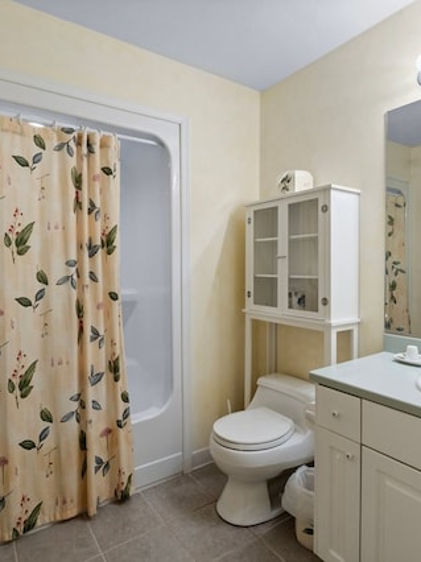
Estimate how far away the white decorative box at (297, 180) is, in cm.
216.4
